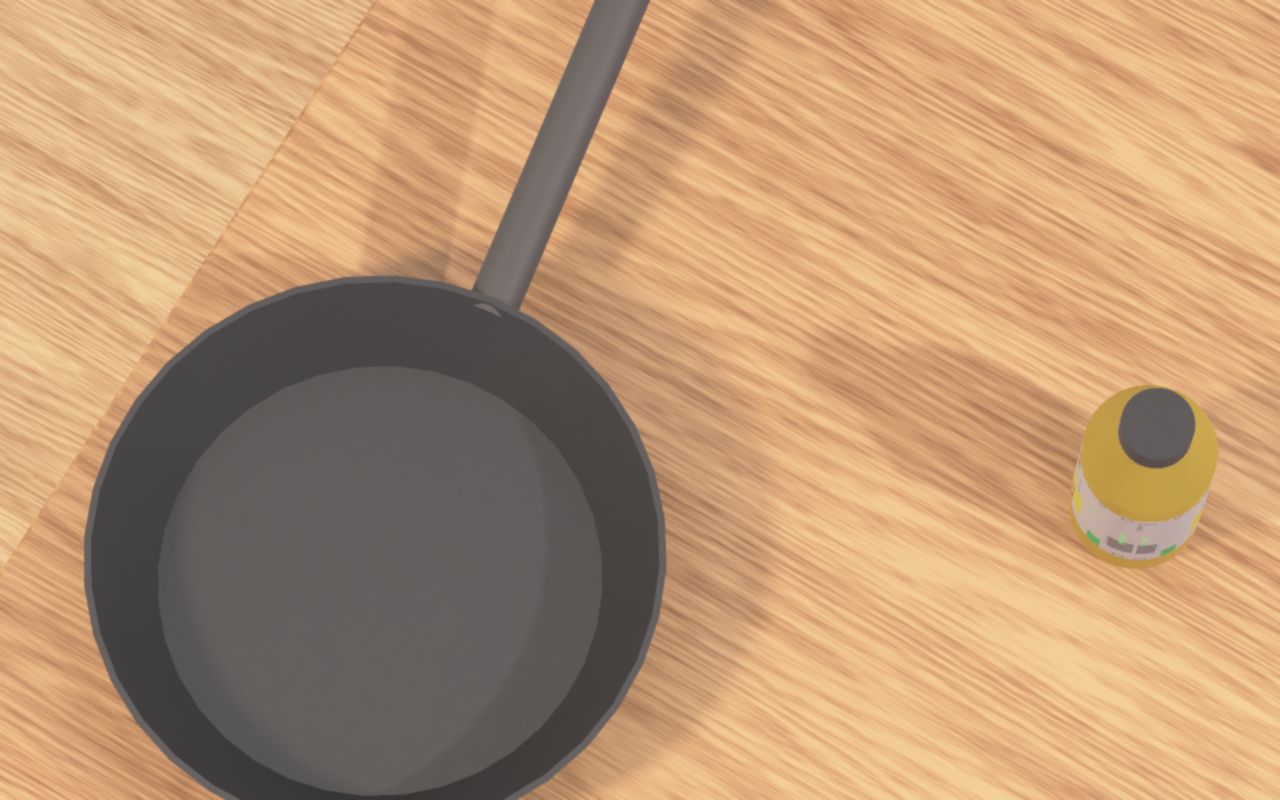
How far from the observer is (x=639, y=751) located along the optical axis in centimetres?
231.3

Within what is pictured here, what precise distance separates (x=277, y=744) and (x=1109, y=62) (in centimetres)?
46.3

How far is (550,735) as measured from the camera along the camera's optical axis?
2297 millimetres

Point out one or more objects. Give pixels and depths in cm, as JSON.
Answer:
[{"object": "pan", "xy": [386, 523], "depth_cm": 233.8}]

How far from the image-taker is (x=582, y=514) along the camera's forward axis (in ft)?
7.673

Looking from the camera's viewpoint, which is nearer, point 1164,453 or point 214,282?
point 1164,453

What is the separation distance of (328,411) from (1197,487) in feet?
1.218

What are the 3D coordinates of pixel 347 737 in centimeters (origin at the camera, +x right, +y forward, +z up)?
(-12.1, 231.1, -14.0)

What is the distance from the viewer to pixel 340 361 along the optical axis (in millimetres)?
2354

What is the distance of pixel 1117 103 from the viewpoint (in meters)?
2.395

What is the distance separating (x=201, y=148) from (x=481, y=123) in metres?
0.673

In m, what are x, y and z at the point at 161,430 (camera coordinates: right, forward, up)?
(-0.199, 2.325, -0.013)

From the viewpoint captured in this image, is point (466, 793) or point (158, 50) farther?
point (158, 50)

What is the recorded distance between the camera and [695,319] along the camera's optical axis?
7.767ft

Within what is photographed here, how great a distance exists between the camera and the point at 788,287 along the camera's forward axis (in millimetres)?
2371

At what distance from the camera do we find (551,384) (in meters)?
2.332

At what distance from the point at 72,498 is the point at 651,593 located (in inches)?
9.95
